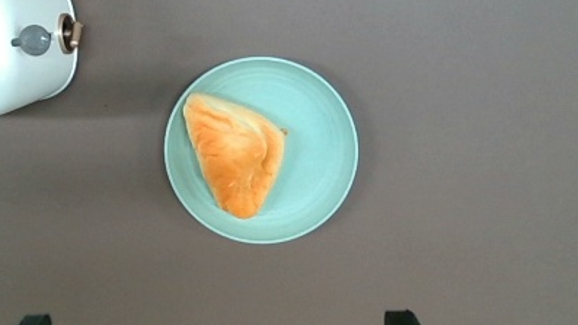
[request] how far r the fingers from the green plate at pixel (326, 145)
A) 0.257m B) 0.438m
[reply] B
